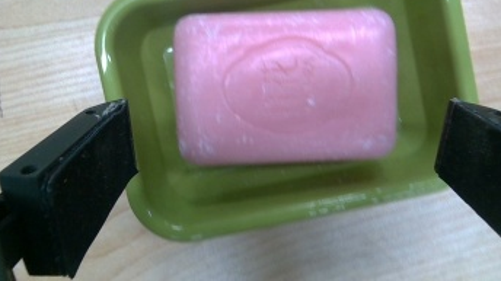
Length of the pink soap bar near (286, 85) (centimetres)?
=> 7.4
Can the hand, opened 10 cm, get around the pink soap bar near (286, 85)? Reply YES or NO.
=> YES
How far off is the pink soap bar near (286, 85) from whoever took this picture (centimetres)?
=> 10.2
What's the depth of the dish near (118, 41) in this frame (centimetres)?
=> 11.3
